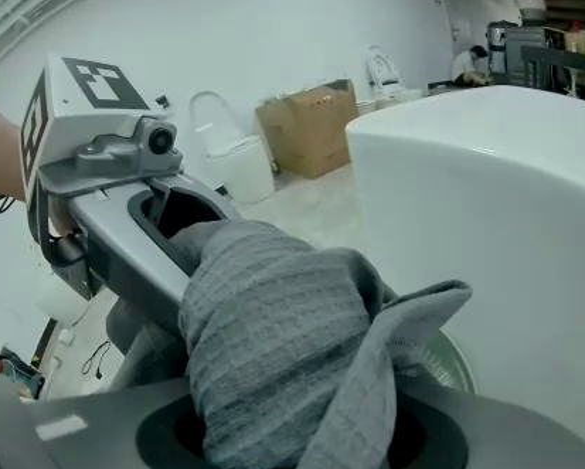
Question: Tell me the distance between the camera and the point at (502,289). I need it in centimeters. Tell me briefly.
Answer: Around 14.6 centimetres.

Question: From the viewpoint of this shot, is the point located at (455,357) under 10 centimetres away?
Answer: No.

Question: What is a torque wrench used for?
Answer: A torque wrench is used to tighten a bolt or nut to a set torque.

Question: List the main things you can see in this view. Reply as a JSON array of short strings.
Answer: ["grey cloth", "gripper", "black and white square markers", "cardboard box", "toilets", "large smooth white object", "person in the background", "cable on the floor"]

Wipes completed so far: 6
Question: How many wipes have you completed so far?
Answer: I have completed 6 wipes so far.

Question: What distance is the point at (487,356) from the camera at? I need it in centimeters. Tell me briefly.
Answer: Roughly 18.0 centimetres from the viewpoint.

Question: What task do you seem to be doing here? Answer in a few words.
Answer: Handling a grey cloth, perhaps for wiping

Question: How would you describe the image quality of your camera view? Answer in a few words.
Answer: Slightly soft, with wide-angle distortion

